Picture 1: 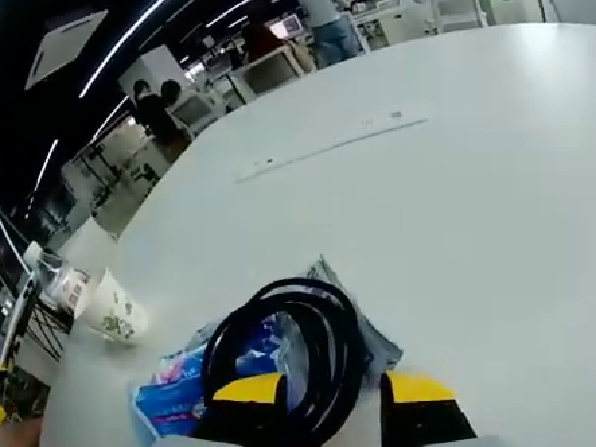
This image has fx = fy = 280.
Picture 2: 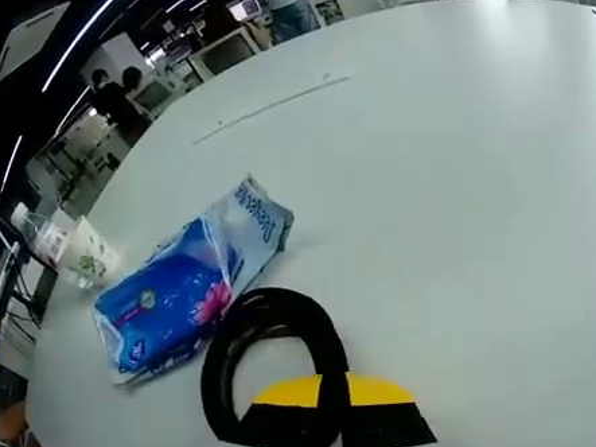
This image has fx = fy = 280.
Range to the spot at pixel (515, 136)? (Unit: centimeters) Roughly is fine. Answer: 18
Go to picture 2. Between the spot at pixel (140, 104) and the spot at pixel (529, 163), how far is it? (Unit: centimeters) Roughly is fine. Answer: 314
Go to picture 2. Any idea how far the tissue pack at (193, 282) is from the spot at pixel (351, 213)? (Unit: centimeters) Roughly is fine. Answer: 12
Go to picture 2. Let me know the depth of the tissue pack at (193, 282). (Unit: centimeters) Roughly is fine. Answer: 19
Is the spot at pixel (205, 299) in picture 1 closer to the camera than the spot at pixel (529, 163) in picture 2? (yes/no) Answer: No
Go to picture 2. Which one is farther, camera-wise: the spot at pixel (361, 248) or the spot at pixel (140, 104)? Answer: spot at pixel (140, 104)
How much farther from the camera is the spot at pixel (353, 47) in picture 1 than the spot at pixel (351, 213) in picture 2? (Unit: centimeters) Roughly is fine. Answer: 204
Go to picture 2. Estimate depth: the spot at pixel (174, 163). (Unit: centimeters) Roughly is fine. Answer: 46
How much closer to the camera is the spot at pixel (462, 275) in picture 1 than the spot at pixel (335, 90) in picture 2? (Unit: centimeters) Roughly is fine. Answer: 20
